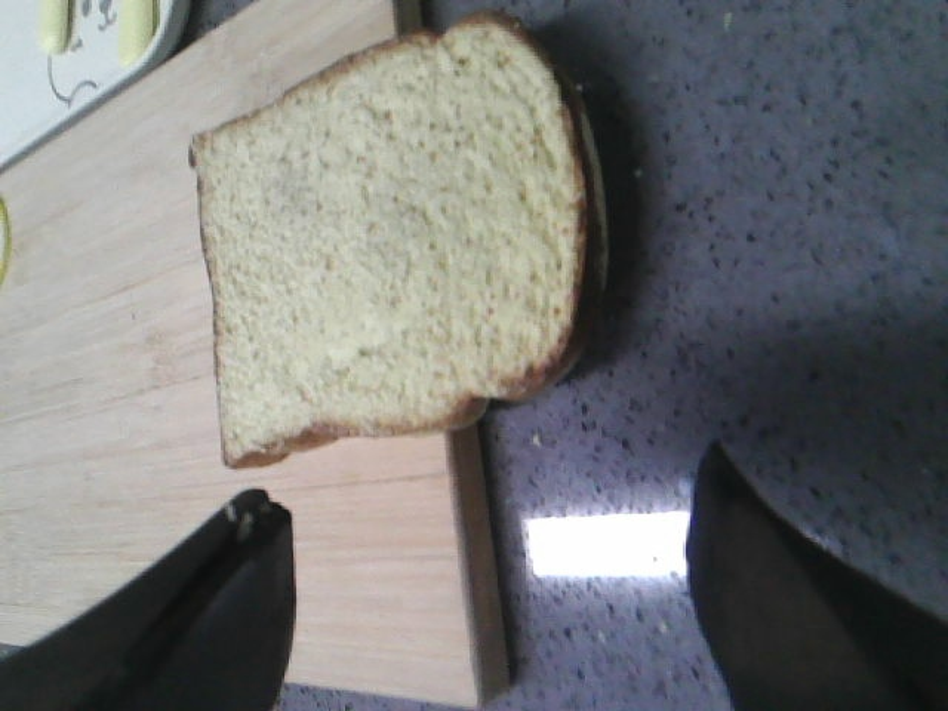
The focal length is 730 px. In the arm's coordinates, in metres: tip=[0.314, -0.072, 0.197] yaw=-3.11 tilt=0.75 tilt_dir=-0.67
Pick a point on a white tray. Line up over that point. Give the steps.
White tray: at (48, 89)
Where the gripper would land: (689, 484)
Error right in the picture: about -0.331 m
Error up in the picture: about 0.194 m
Picture right, in the arm's axes = (cos(yaw), sin(yaw)) = (cos(-3.11), sin(-3.11)) = (-1.000, -0.032)
Picture up, in the arm's axes = (-sin(yaw), cos(yaw)) = (0.032, -1.000)
Move = error right * picture right + error up * picture up = -0.331 * (-1.000, -0.032) + 0.194 * (0.032, -1.000) = (0.337, -0.183) m
Goal = tip + move = (0.314, -0.072) + (0.337, -0.183) = (0.651, -0.255) m
Distance to move = sqrt(0.337^2 + (-0.183)^2) = 0.383 m
Already lined up (within 0.02 m)? 0.383 >= 0.02, so no
